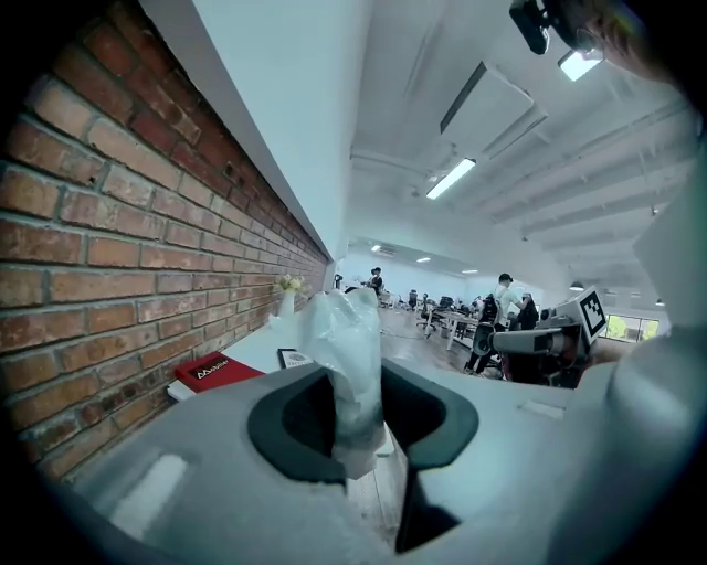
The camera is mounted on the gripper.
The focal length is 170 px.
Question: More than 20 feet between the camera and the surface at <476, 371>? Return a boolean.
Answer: false

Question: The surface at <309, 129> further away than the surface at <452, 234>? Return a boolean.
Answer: false

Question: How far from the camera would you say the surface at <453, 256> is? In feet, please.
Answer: 12.1

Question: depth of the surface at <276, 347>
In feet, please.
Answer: 2.3

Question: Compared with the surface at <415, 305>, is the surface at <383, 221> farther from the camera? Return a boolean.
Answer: false

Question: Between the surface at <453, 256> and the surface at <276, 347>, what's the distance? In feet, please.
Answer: 13.7

